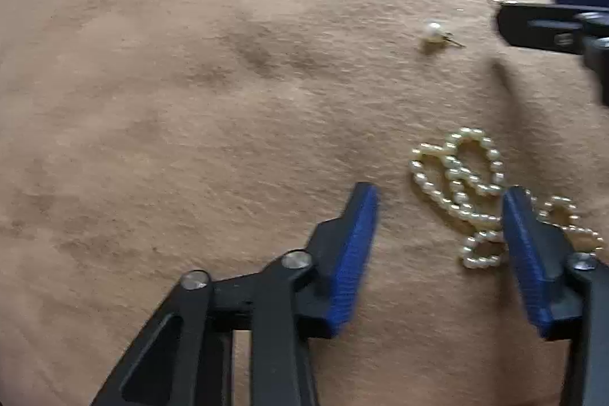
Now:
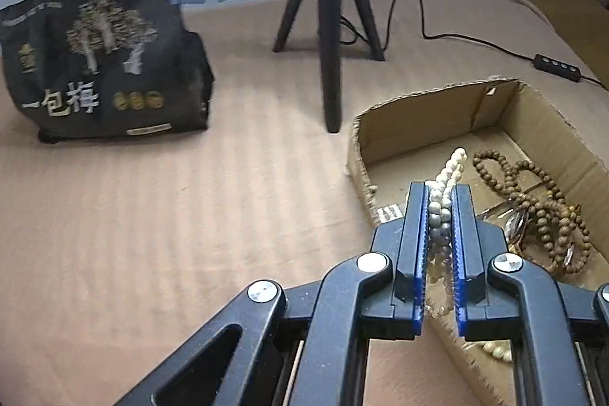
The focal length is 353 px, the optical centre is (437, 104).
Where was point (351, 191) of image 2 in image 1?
out of view
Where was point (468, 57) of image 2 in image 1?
out of view
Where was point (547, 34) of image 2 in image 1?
out of view
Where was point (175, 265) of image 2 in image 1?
out of view
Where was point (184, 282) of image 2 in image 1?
out of view
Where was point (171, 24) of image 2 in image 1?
out of view
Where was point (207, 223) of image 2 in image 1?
out of view
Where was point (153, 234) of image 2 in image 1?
out of view
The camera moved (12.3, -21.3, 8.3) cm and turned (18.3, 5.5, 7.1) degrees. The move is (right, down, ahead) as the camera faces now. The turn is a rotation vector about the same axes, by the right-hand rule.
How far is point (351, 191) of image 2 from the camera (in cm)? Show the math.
Match in image 1: out of view, so can't triangulate
Estimated depth ≈ 26.5 cm
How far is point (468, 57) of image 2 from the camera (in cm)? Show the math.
Match in image 1: out of view, so can't triangulate
Estimated depth ≈ 43.4 cm
